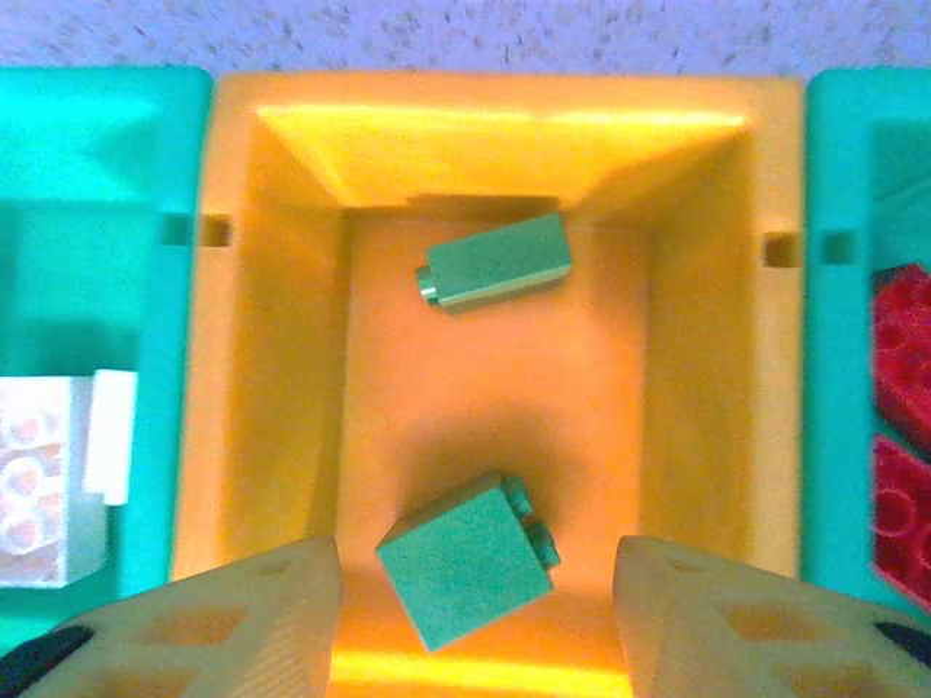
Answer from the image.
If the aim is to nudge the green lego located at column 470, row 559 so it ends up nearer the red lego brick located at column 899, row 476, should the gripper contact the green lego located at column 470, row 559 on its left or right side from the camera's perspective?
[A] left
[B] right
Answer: [A] left
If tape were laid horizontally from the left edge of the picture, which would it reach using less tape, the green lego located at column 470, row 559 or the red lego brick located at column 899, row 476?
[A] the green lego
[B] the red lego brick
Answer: [A] the green lego
